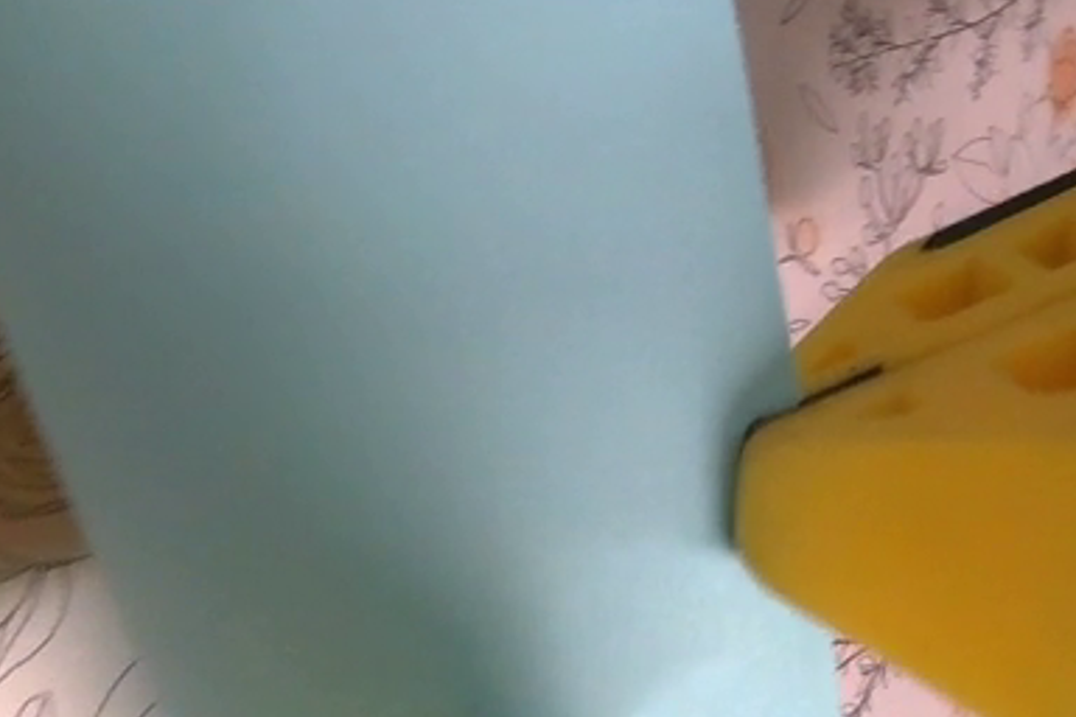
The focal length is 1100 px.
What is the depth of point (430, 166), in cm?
8.5
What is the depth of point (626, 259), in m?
0.09
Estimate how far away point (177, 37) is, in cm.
8.1
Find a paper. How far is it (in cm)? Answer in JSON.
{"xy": [346, 138], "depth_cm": 8.3}
